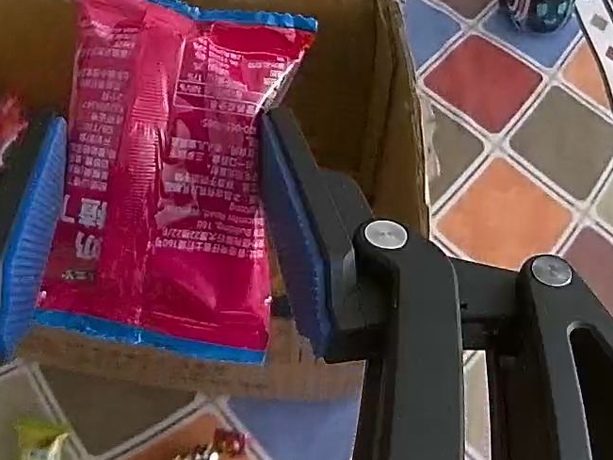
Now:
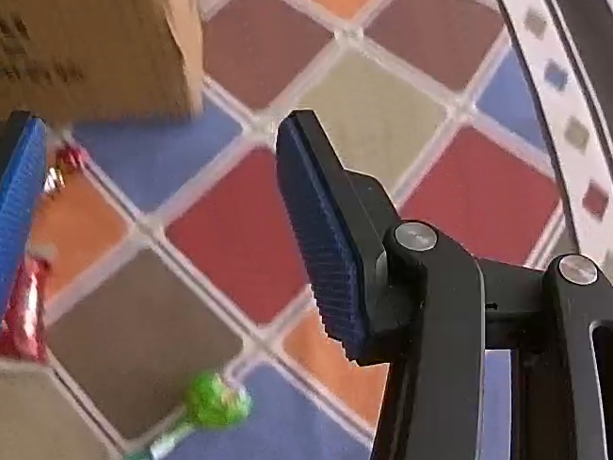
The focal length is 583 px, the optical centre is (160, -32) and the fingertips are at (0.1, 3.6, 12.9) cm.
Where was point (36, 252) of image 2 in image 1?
out of view
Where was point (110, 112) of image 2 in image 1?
[274, 391]
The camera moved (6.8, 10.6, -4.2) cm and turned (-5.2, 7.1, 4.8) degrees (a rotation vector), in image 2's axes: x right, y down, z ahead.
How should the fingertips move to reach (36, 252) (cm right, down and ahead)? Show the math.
Match in image 1: out of view, so can't triangulate
Estimated depth ~ 24.8 cm
Right of the camera ~ -5.9 cm
Down from the camera ~ 13.4 cm
From the fingertips = (right, down, depth) - fingertips = (-5.9, 13.4, 24.8) - (0.1, 3.6, 12.9) = (-6.0, 9.8, 11.9) cm
Is that point where the fingertips would close? no
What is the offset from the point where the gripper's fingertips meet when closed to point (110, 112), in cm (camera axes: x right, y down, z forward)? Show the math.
Match in image 1: (274, 391)
Lens distortion: too large to triangulate
Estimated depth ~ 28.2 cm
Right of the camera ~ -2.5 cm
Down from the camera ~ 7.2 cm
From the fingertips = (right, down, depth) - fingertips = (-2.5, 7.2, 28.2) - (0.1, 3.6, 12.9) = (-2.6, 3.6, 15.3) cm
Is that point where the fingertips would close? no
